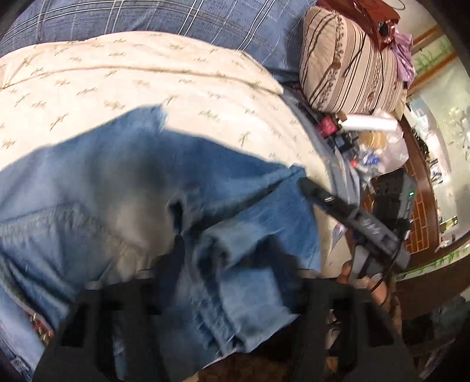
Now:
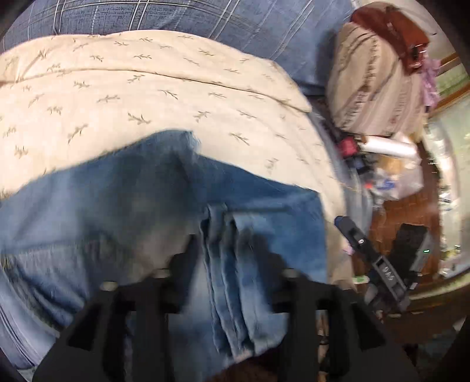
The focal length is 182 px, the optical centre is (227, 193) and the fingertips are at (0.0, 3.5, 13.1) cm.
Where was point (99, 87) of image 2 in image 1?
[78, 83]
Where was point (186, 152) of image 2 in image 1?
[155, 124]
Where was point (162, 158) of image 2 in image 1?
[132, 132]
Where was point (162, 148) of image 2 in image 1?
[132, 123]
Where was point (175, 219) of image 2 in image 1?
[147, 189]
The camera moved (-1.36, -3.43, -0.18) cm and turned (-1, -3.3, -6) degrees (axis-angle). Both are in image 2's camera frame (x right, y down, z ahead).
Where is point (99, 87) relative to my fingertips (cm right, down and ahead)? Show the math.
Same point in image 1: (78, 83)
Lens distortion: too large to triangulate
Depth ≈ 14.9 cm
Right of the camera ≈ -15.3 cm
Down from the camera ≈ -12.7 cm
From the fingertips = (right, down, depth) - fingertips = (-15.3, -12.7, 14.9) - (0.0, 3.5, 13.1) = (-15.3, -16.2, 1.8) cm
Between the fingers? no
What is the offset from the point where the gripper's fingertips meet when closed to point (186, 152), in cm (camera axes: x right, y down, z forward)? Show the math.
Same point in image 1: (155, 124)
Lens distortion: too large to triangulate
Depth ≈ 13.8 cm
Right of the camera = (x - centre x) × depth / focal length = (186 - 227) × 13.8 / 182 = -3.1 cm
Down from the camera = (y - centre y) × depth / focal length = (152 - 193) × 13.8 / 182 = -3.1 cm
From the fingertips = (right, down, depth) - fingertips = (-3.1, -3.1, 13.8) - (0.0, 3.5, 13.1) = (-3.1, -6.6, 0.7) cm
Between the fingers? no
